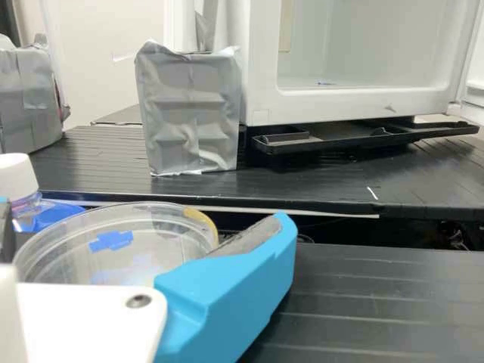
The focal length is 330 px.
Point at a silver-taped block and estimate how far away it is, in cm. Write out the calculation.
Location: (188, 113)
Opposite edges: (187, 53), (193, 173)
Apparent size = √((193 - 187)² + (173 - 53)²) = 120 px
Physical size ≈ 11.2 cm
Depth = focal length × physical size / apparent size = 330 × 11.2 / 120 = 30.8 cm
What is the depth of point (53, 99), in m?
0.417
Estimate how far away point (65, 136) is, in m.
0.466
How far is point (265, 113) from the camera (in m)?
0.348
